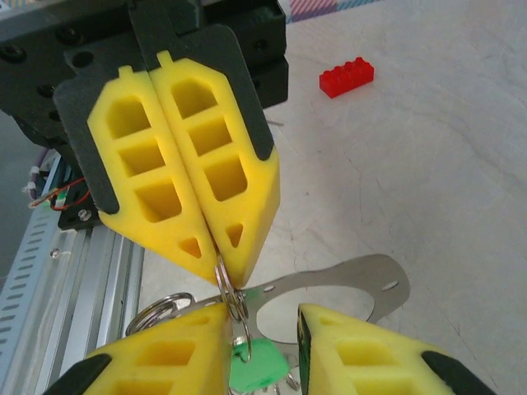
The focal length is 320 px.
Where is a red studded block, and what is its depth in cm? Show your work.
Pixel: (338, 81)
Endpoints: (320, 88), (371, 66)
Size in pixels = sqrt((371 - 320)^2 + (88 - 66)^2) = 56 px
True size ≈ 6.9 cm
Distance from the camera = focal length * true size / size in pixels = 320 * 6.9 / 56 = 39.4 cm
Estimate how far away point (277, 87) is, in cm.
14.2
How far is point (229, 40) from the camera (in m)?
0.089
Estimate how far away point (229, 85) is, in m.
0.087
